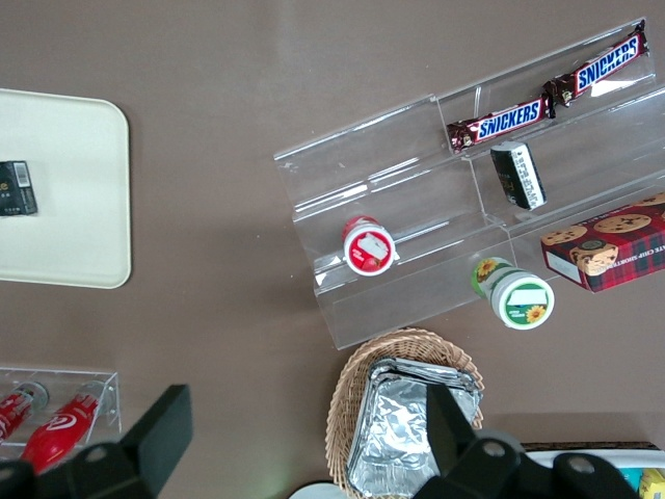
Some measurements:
Tell me the distance between the camera and the spot at pixel column 375, row 312. Answer in cm. Answer: 49.5 cm.
Quick sanity check: the spot at pixel column 464, row 371 more than 40 cm out from the camera? Answer: Yes.
Estimate how far the spot at pixel column 483, row 153 lies from the spot at pixel column 464, row 371 in the physical scene. Answer in cm. Answer: 30.6 cm.
I want to know how far the spot at pixel column 262, row 102 is from the spot at pixel column 410, row 471. Answer in cm. Answer: 54.5 cm.
